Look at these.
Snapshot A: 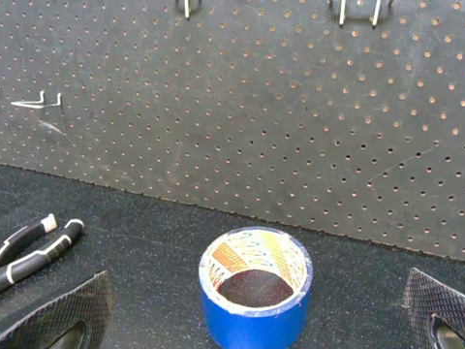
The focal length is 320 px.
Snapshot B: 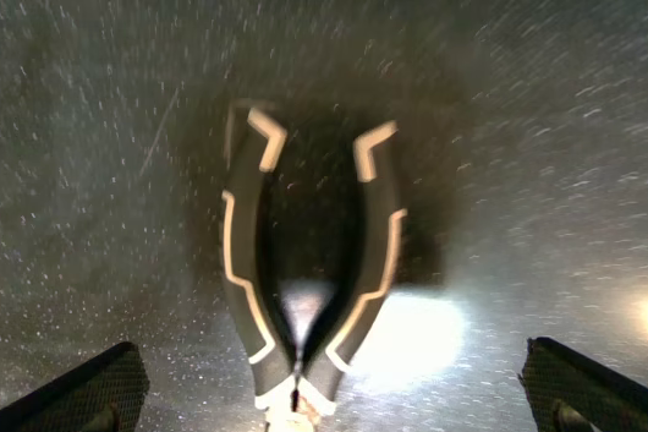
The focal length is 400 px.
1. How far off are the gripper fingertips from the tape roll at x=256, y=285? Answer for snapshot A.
About 20.3 centimeters.
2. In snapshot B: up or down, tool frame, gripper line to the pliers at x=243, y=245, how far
Up 1.3 centimeters.
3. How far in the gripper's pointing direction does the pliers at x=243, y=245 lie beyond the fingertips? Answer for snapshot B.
About 3.6 centimeters.
